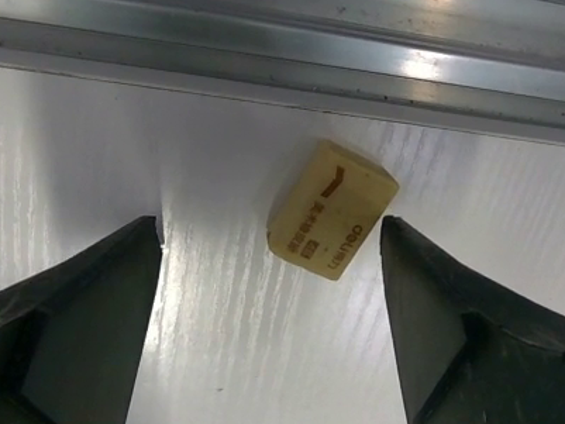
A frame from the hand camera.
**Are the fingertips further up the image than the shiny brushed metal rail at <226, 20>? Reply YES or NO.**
NO.

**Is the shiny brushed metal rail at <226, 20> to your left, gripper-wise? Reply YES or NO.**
YES

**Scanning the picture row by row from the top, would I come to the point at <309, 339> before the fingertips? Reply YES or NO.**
NO.

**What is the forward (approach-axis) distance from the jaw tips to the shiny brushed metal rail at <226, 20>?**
That'd be 4.2 centimeters.

